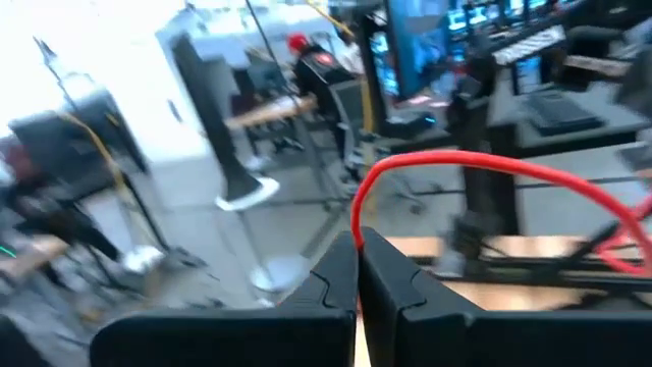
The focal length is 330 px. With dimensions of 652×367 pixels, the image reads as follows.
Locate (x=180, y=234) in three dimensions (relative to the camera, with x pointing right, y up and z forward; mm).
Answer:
(-1640, -534, 3645)

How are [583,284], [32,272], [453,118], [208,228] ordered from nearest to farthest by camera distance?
1. [453,118]
2. [583,284]
3. [32,272]
4. [208,228]

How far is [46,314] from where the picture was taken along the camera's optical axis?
2371 mm

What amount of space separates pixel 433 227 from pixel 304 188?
179.5 centimetres

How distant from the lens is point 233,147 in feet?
6.855

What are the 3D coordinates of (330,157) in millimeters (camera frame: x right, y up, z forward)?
(19, 304, 3438)

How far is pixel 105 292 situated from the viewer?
2892 mm

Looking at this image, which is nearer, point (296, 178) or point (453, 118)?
point (453, 118)

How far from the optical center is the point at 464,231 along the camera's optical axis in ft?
2.289

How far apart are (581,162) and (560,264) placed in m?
2.373

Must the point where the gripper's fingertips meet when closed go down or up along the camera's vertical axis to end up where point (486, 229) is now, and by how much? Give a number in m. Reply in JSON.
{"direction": "down", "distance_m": 0.070}

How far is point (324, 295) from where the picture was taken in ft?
0.204

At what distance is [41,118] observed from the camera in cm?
218.5

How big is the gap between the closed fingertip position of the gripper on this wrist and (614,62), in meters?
0.367

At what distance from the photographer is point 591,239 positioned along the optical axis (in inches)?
23.89

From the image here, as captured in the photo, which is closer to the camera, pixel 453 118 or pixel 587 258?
pixel 453 118

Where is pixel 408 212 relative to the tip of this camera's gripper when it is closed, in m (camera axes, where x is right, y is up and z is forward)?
(0.625, -0.187, 2.537)

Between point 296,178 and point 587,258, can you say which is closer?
point 587,258

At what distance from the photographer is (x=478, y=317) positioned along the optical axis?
37 mm

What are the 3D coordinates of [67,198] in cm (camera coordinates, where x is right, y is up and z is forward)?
(-189.1, -8.3, 236.5)

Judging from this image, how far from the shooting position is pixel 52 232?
243.5 cm

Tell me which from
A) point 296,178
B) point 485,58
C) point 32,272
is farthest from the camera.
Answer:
point 296,178

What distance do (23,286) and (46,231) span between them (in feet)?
1.359

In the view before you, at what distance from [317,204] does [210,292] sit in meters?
1.357

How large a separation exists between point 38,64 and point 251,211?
237.9 cm

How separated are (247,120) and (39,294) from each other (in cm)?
197.6

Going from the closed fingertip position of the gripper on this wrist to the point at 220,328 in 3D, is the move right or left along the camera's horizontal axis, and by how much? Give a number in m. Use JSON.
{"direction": "left", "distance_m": 0.021}
